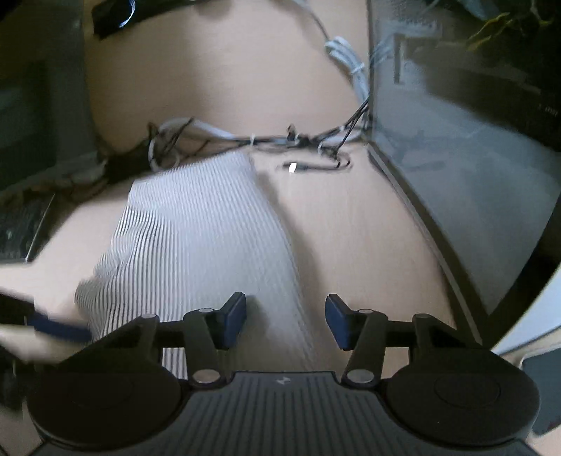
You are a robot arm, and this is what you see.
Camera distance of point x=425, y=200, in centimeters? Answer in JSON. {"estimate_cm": 23.0}
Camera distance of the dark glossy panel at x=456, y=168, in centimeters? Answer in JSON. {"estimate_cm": 16.7}
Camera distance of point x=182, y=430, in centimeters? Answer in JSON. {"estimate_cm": 3.7}
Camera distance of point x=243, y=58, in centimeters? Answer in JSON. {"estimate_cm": 36.9}
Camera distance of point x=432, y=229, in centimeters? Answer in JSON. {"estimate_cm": 21.7}
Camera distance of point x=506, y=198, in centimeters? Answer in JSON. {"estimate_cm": 11.0}
